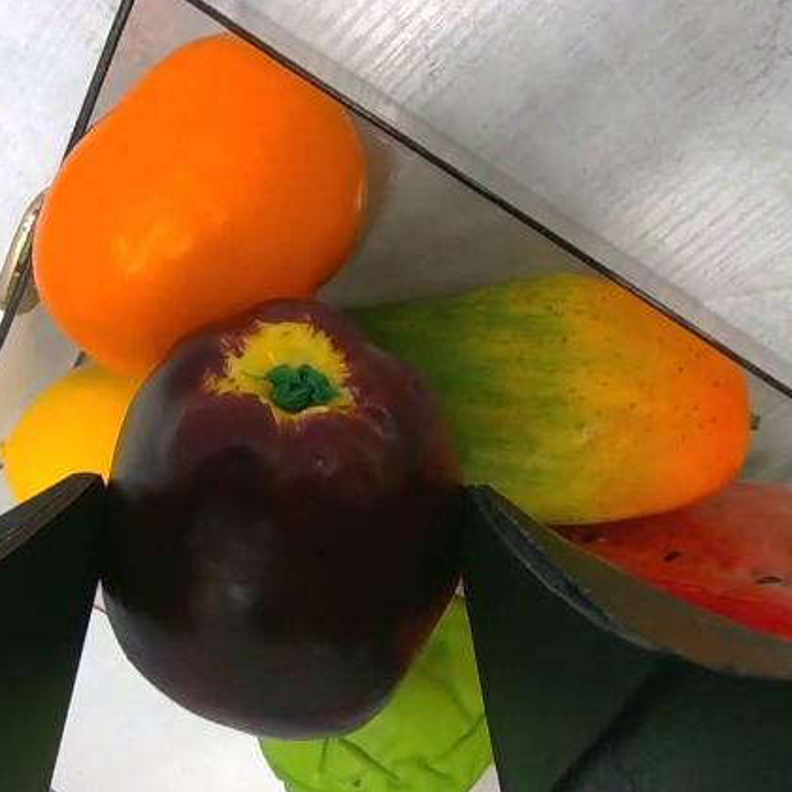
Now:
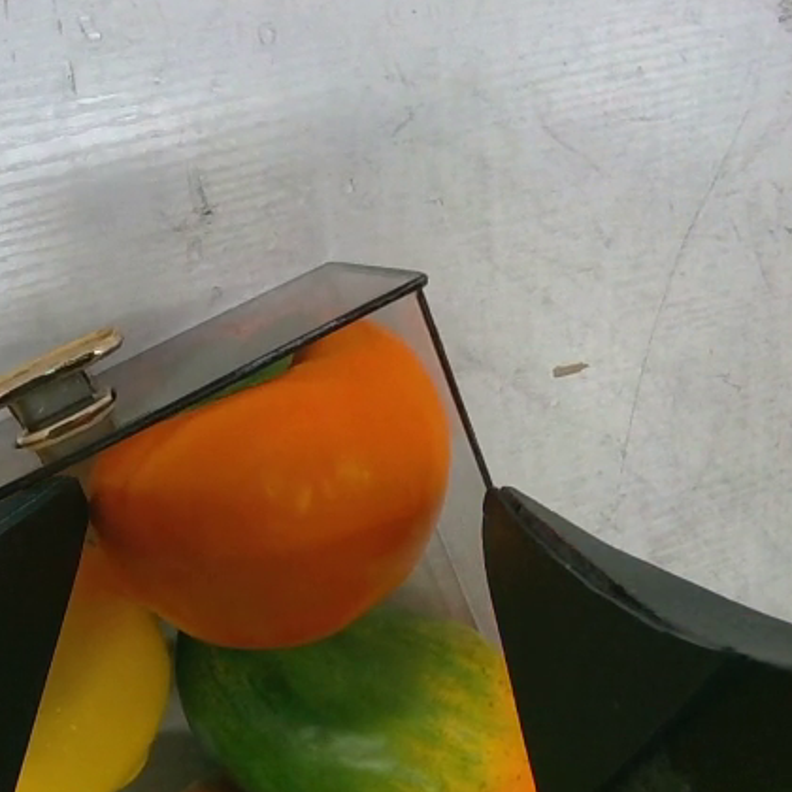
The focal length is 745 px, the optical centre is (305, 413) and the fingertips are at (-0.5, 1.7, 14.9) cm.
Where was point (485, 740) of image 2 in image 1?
[564, 378]
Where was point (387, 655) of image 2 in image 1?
[426, 336]
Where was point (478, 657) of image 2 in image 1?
[537, 300]
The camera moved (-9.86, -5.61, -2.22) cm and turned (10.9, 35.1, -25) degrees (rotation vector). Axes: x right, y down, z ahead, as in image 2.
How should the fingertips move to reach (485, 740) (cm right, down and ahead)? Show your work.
Match in image 1: (564, 378)
Lens distortion: small
With the camera's turn undone = (564, 378) rotated by (-10.9, -35.1, 25) degrees = (64, 532)
Shift in x = 64 − 485 = -421 px
Pixels from centre = 64 − 305 = -241 px
Depth = (focal length × move right − pixels from centre × move ahead) / shift = (745 × (-9.86) − (-241) × (-2.22)) / (-421) = (-7345.7 − 535.02) / (-421) = -7880.72 / (-421) = 18.7 cm
Right of the camera = (x − centre x) × depth / focal length = (485 − 305) × 18.7 / 745 = 4.5 cm
Down from the camera = (y − centre y) × depth / focal length = (740 − 413) × 18.7 / 745 = 8.2 cm
From the fingertips = (right, down, depth) − fingertips = (4.5, 8.2, 18.7) − (-0.5, 1.7, 14.9) = (5.0, 6.5, 3.8) cm
If I closed now, would that point be between the fingertips? no
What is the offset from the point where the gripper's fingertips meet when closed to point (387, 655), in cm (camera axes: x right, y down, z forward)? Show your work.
Match in image 1: (426, 336)
Lens distortion: small
With the camera's turn undone = (426, 336) rotated by (-10.9, -35.1, 25) degrees = (-51, 434)
Shift in x = -51 − 387 = -438 px
Pixels from centre = -51 − 305 = -356 px
Depth = (focal length × move right − pixels from centre × move ahead) / shift = (745 × (-9.86) − (-356) × (-2.22)) / (-438) = (-7345.7 − 790.32) / (-438) = -8136.02 / (-438) = 18.6 cm
Right of the camera = (x − centre x) × depth / focal length = (387 − 305) × 18.6 / 745 = 2.0 cm
Down from the camera = (y − centre y) × depth / focal length = (655 − 413) × 18.6 / 745 = 6.0 cm
From the fingertips = (right, down, depth) − fingertips = (2.0, 6.0, 18.6) − (-0.5, 1.7, 14.9) = (2.5, 4.3, 3.7) cm
If I closed now, would that point be between the fingertips? no
